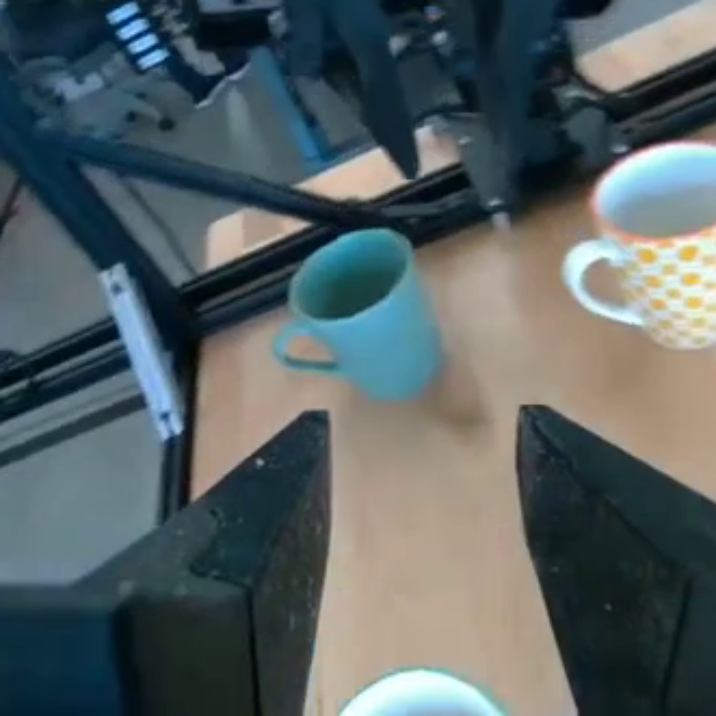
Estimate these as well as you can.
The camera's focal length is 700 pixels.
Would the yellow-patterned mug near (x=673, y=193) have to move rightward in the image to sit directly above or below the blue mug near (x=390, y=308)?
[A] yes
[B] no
B
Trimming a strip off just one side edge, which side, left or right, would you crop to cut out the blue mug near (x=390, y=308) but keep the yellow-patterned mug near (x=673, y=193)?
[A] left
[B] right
A
